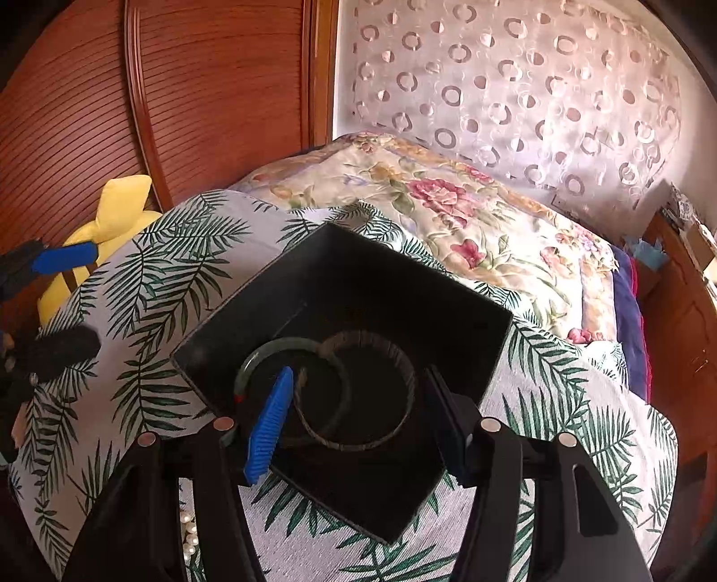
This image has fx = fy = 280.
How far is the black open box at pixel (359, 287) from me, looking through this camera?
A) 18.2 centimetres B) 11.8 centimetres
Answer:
A)
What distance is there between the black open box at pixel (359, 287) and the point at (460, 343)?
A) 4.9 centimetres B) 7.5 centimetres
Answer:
B)
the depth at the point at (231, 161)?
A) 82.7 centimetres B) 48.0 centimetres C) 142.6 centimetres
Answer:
A)
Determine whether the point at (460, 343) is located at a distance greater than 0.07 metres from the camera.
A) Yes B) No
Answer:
A)
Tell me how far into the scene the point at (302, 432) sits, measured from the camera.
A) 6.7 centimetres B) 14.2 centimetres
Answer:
B)
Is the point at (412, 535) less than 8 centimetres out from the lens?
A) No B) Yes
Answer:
A)
